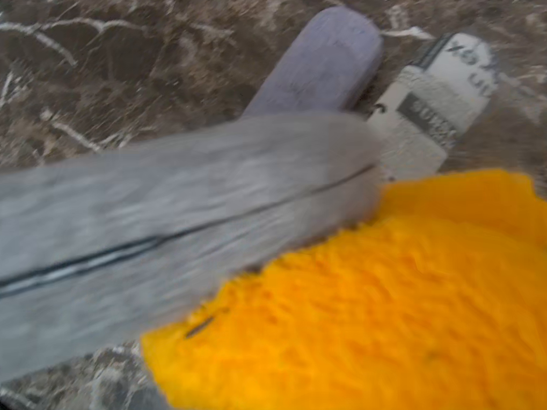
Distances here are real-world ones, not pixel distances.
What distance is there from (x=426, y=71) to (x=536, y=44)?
0.096 m

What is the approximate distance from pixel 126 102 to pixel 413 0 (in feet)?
0.906

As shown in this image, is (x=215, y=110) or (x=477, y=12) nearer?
(x=477, y=12)

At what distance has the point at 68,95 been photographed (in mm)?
392

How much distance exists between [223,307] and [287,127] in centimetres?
3.2

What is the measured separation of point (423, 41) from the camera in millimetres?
275

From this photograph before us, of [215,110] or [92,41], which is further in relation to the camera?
[92,41]

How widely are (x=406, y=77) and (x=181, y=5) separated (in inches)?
9.70

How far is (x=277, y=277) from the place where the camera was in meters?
0.064

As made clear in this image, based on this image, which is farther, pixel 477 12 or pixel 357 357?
pixel 477 12

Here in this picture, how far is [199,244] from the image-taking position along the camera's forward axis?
0.064m

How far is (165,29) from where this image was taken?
1.201 feet

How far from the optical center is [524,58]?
24.6cm

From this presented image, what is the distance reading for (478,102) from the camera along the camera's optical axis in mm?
225

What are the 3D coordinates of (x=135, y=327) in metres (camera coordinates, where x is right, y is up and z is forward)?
(-0.024, -0.020, 0.067)

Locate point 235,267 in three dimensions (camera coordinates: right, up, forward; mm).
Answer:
(-6, -10, 66)

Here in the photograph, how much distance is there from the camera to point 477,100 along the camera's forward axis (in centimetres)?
22.5

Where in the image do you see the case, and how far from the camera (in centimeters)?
[74,236], 6.2 centimeters

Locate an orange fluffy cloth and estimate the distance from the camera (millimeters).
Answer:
(410, 331), 53 millimeters
